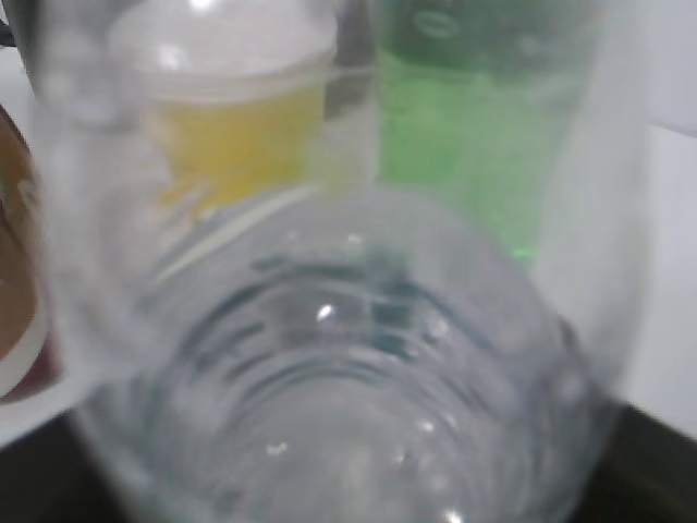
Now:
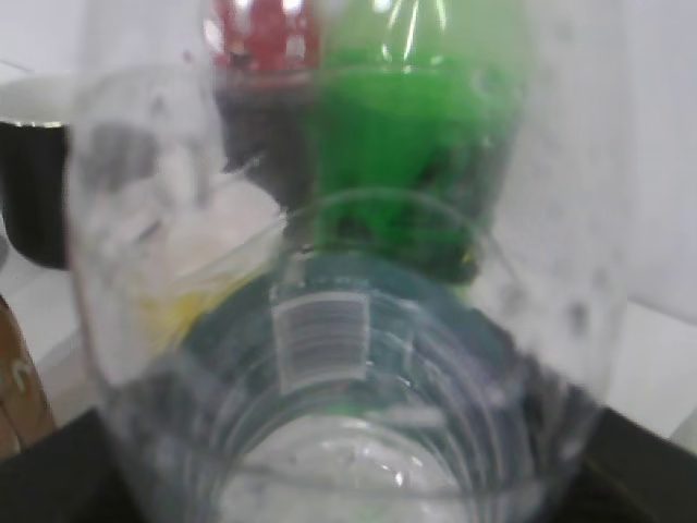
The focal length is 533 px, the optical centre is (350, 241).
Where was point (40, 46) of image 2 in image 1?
out of view
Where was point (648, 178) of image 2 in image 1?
out of view
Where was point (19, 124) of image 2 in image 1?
out of view
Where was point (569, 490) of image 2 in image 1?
on the gripper
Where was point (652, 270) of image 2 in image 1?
out of view
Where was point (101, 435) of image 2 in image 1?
on the gripper
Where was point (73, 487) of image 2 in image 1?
on the gripper
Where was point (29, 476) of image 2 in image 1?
on the gripper
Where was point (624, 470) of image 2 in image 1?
on the gripper
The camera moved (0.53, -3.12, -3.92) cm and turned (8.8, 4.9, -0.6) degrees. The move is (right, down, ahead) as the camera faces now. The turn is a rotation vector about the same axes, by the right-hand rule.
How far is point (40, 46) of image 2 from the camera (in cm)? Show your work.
In image 1: out of view, so can't triangulate
Estimated depth ≈ 52.4 cm
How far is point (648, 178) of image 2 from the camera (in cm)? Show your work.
In image 1: out of view, so can't triangulate
Estimated depth ≈ 30.3 cm
